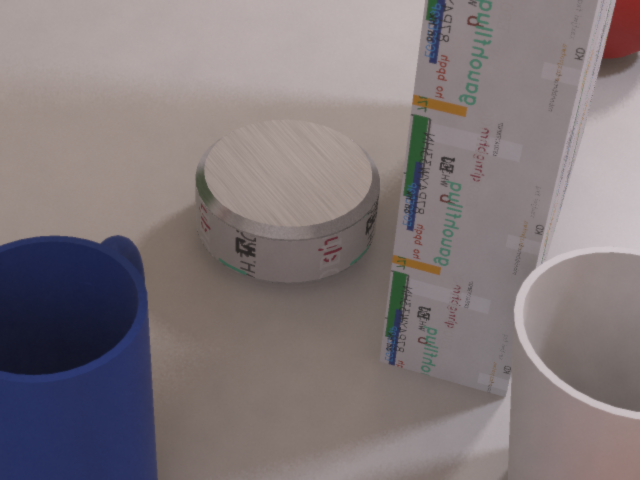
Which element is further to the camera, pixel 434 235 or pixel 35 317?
pixel 434 235

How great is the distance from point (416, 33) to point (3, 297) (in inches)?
14.51

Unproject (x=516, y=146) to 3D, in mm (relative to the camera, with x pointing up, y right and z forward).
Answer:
(33, 69, 444)

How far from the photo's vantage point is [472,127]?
44.4 centimetres

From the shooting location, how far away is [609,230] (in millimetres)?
610

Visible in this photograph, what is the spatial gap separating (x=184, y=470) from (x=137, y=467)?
6.2cm

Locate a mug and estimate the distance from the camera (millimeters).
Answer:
(66, 330), 452 millimeters

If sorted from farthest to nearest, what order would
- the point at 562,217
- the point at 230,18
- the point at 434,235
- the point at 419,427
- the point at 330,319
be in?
the point at 230,18, the point at 562,217, the point at 330,319, the point at 419,427, the point at 434,235

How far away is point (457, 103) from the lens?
44.0cm

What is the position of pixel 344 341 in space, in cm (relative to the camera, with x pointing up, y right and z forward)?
(-4.4, 1.1, 54.7)

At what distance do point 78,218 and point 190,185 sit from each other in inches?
2.28

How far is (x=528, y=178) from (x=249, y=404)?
0.502 feet

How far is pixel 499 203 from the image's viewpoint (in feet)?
1.517

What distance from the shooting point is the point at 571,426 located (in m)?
0.417

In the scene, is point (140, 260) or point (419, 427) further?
point (419, 427)

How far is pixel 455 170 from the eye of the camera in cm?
45.9

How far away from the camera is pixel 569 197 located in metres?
0.627

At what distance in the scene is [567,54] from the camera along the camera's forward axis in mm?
413
